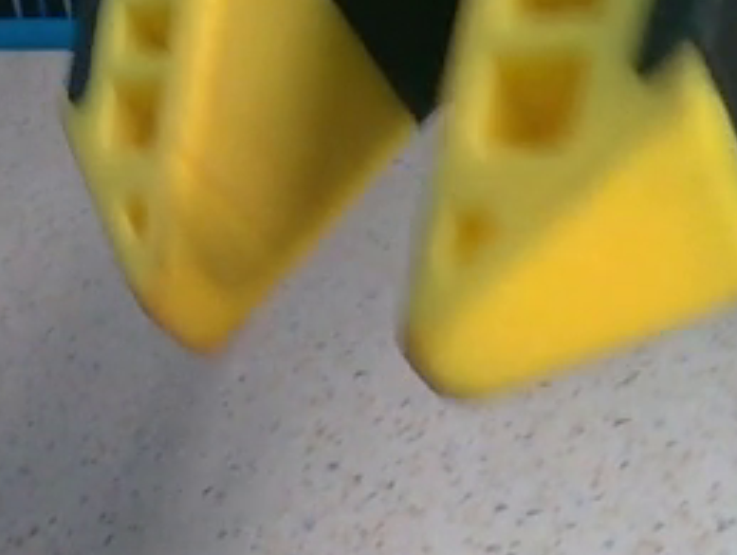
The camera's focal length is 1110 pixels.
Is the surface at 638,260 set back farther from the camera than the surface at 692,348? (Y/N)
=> N
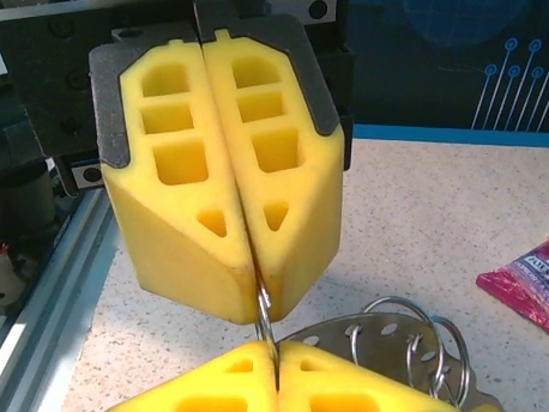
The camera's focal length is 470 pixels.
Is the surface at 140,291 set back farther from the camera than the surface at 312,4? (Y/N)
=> Y
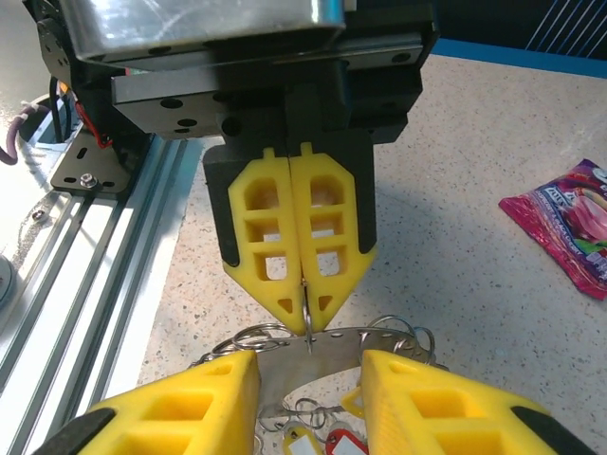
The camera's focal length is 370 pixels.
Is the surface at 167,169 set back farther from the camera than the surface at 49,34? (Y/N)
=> Y
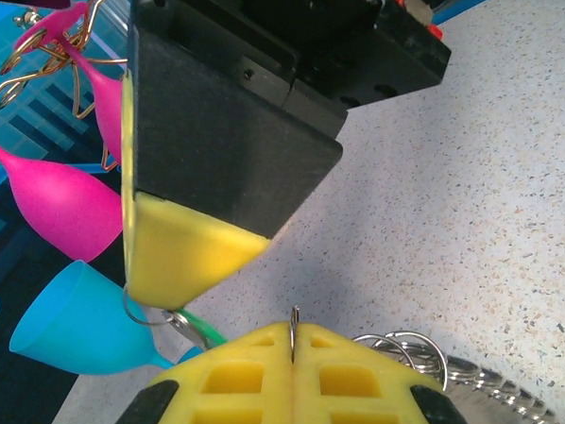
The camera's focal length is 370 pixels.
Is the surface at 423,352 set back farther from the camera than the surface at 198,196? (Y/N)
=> Y
